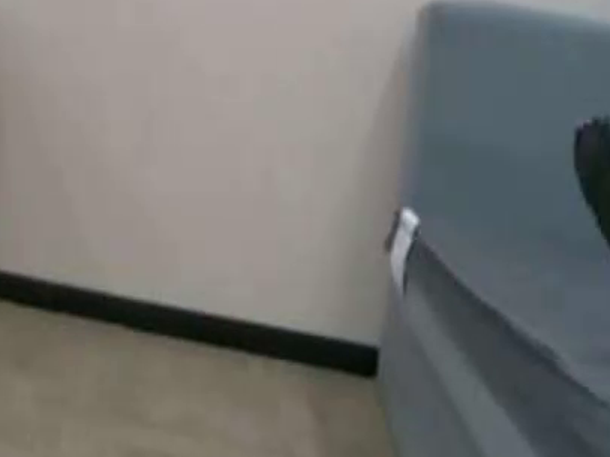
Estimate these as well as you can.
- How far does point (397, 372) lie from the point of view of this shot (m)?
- 1.249 meters
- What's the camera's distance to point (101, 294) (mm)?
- 1491 millimeters
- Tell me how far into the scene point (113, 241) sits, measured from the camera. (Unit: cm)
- 148.0 centimeters
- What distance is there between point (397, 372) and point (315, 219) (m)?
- 0.348 meters
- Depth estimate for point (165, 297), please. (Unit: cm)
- 150.3 centimeters
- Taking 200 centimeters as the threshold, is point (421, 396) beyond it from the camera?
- no
